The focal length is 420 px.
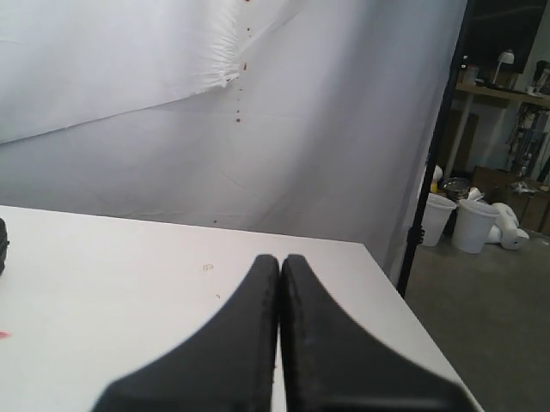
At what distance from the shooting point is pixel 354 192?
1.097 metres

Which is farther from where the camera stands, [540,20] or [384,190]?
[540,20]

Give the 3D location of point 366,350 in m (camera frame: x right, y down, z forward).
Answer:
(0.015, 0.026, 0.070)

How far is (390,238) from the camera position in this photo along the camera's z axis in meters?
1.158

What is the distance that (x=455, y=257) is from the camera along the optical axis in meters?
2.953

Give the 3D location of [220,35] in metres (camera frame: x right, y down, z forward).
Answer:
(-0.113, -0.323, 0.892)

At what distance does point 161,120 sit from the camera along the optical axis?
960 mm

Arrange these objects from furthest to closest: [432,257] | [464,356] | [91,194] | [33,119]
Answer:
1. [432,257]
2. [464,356]
3. [91,194]
4. [33,119]

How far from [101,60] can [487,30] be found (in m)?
3.537

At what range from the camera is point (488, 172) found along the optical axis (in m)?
3.583

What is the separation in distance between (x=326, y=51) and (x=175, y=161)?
437 mm

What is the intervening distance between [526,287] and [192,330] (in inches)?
110.94

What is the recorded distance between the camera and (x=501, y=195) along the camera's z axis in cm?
356.4

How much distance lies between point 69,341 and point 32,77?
2.188 feet

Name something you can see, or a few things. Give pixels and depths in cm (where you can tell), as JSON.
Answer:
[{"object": "black stand pole", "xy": [430, 172], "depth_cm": 104.4}, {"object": "case", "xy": [3, 245]}]

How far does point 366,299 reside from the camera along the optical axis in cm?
60.4

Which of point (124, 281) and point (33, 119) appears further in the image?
point (33, 119)

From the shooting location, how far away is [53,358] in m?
0.394
